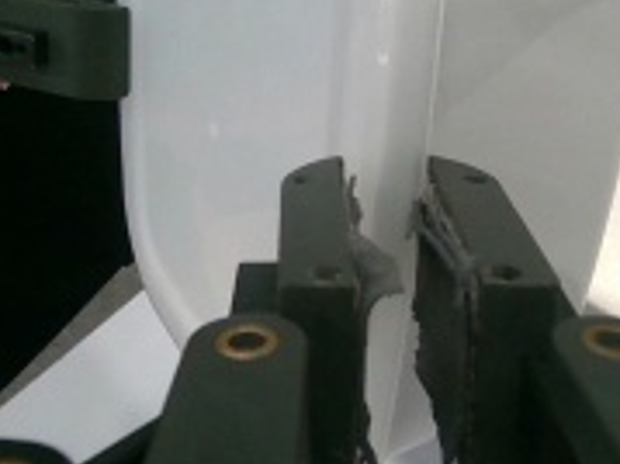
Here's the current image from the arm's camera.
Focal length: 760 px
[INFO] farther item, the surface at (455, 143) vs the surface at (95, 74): the surface at (95, 74)
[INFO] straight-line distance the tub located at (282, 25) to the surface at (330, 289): 78 millimetres
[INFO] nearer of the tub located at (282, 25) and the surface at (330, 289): the surface at (330, 289)
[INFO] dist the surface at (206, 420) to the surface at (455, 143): 84 millimetres
